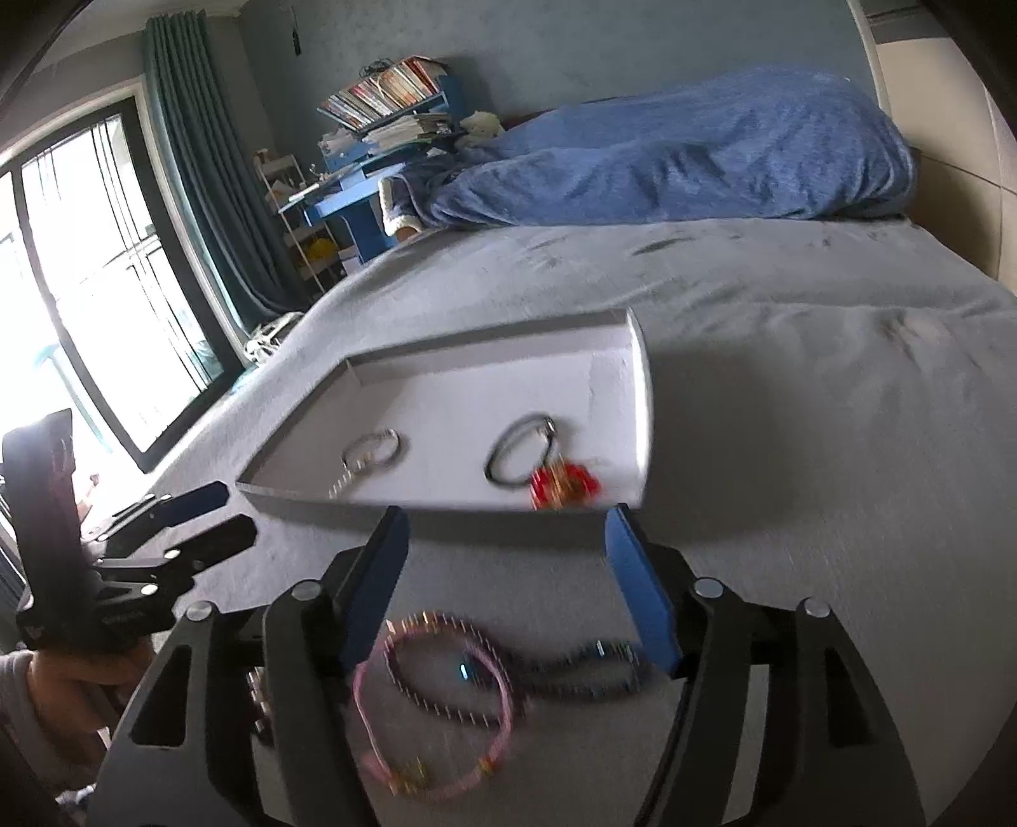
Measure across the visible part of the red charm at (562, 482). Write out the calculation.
True size ≈ 3.5 cm
Opposite edges: (530, 488), (594, 477)
Size in pixels = √((594 − 530)² + (488 − 477)²) = 65 px
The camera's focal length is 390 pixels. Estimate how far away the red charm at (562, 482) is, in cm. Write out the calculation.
Distance from the camera = focal length × true size ÷ size in pixels = 390 × 3.5 ÷ 65 = 21.0 cm
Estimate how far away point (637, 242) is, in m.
0.555
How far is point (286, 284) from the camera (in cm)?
185.9
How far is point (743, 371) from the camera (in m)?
0.250
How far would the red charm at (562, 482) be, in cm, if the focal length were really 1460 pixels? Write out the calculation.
Distance from the camera = focal length × true size ÷ size in pixels = 1460 × 3.5 ÷ 65 = 78.6 cm
